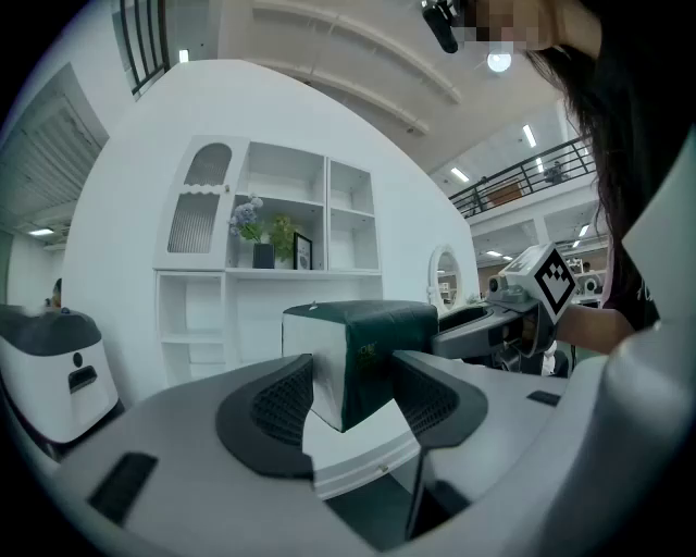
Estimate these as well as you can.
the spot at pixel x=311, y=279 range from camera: 33.4 in.
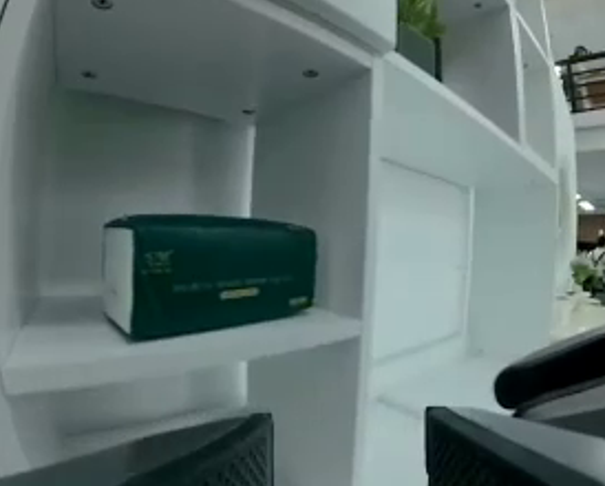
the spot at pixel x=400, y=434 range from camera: 19.4 in.
